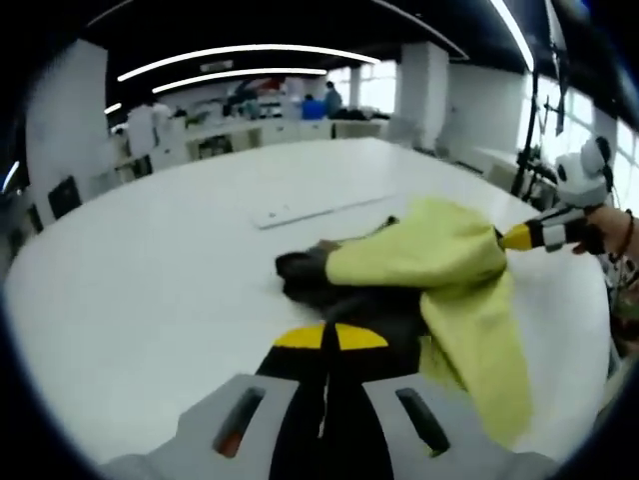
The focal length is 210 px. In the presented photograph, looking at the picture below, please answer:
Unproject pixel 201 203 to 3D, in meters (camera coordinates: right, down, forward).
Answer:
(-0.256, -0.063, 0.373)

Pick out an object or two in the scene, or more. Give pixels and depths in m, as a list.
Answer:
- thin pale strip (319, 212): 0.340 m
- white table (151, 270): 0.213 m

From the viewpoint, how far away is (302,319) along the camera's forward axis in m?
0.180

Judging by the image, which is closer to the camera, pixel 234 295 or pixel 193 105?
pixel 234 295

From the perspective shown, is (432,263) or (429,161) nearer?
(432,263)

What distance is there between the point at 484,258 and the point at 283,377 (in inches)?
7.20

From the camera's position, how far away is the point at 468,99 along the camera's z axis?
9.913ft

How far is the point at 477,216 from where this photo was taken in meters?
0.191

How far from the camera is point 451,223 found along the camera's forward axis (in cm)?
19.1

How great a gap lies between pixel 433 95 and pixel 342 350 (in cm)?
453.9

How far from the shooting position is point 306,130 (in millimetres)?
2068

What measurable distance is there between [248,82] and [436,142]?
502.2 centimetres

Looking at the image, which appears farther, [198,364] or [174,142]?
[174,142]

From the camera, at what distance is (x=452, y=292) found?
151 mm

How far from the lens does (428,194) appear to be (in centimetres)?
42.6

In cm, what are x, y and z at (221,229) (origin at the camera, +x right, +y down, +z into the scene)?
(-16.3, -0.8, 29.7)

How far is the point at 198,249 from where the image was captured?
256mm

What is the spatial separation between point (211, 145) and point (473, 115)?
5513 millimetres
